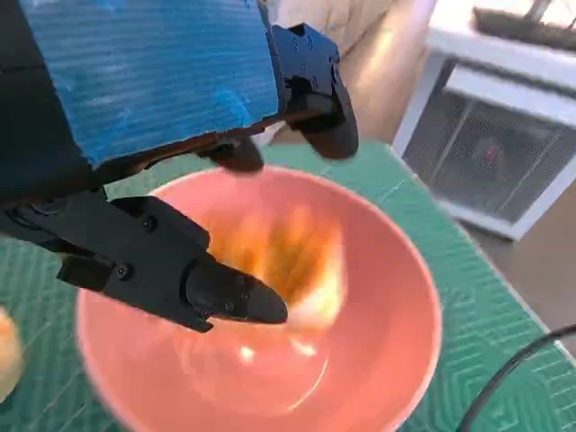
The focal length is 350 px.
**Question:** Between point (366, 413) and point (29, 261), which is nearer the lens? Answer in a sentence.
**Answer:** When point (29, 261) and point (366, 413) are compared by distance to the camera, the closer is point (366, 413).

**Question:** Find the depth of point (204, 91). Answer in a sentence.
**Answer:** Looking through the camera, point (204, 91) is about 63 millimetres away.

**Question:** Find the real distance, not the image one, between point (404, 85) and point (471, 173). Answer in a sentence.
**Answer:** Point (404, 85) and point (471, 173) are 1292 millimetres apart.

